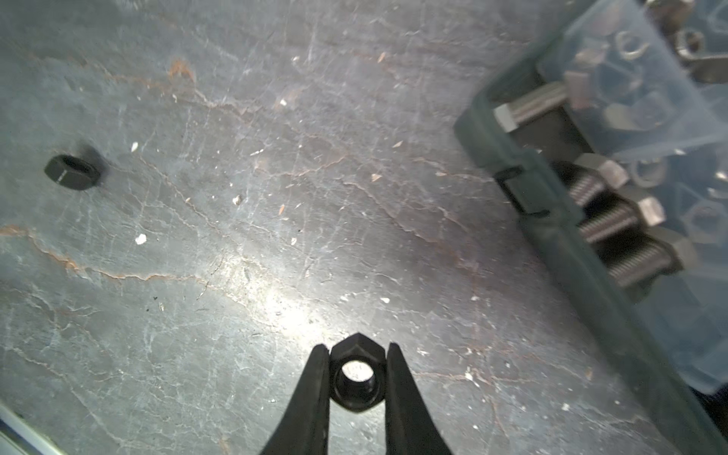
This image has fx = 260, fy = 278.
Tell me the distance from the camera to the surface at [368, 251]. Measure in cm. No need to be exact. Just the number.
17
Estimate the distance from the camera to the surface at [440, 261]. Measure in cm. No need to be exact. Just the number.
17
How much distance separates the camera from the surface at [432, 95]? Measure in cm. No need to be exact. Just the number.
16
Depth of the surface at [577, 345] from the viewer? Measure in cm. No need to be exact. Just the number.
16
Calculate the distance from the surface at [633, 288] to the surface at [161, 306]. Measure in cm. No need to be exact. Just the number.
31
